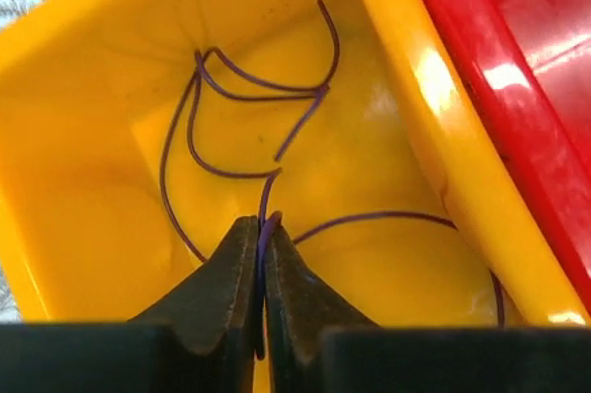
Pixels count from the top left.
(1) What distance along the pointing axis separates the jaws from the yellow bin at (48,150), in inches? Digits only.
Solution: 0.7
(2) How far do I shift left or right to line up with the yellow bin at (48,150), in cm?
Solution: 6.1 left
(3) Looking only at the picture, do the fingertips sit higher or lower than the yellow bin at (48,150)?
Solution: lower
